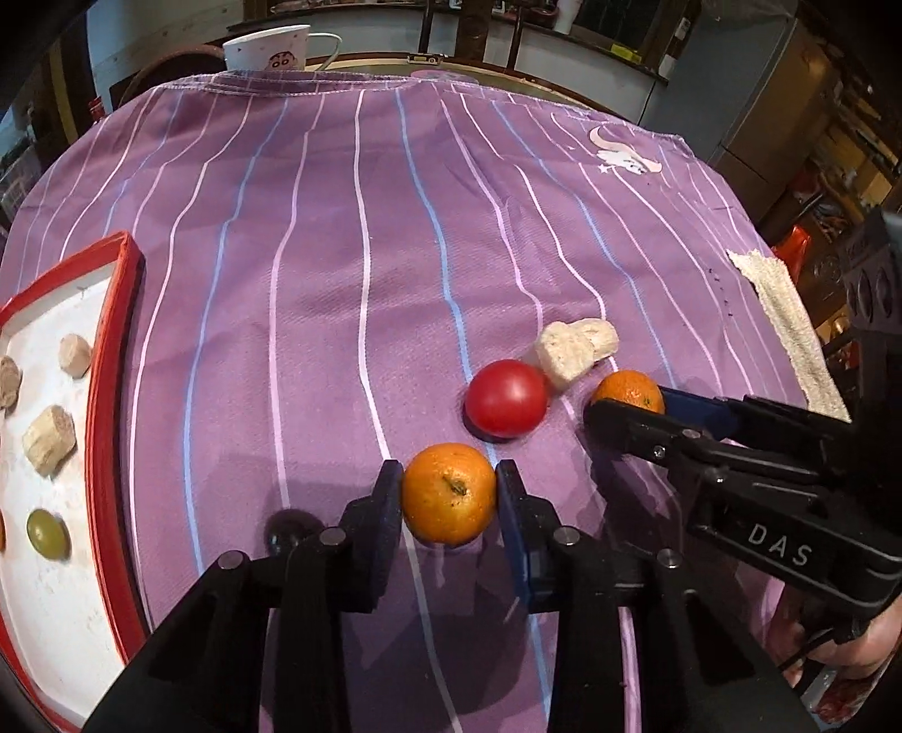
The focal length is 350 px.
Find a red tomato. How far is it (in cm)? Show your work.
Location: (505, 397)
Endpoints: (469, 383), (545, 415)
Size in the image = √((545 − 469)² + (415 − 383)²) = 82 px
True size ≈ 3.3 cm
Depth = focal length × true size / size in the image = 350 × 3.3 / 82 = 14.1 cm
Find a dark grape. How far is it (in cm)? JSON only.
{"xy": [286, 530], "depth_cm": 9.7}
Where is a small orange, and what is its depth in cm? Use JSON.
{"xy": [449, 492], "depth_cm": 10.3}
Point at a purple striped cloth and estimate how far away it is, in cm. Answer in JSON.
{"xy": [350, 270], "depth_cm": 16.1}
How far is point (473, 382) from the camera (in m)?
0.14
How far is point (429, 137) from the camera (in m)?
0.24
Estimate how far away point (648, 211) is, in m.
0.25
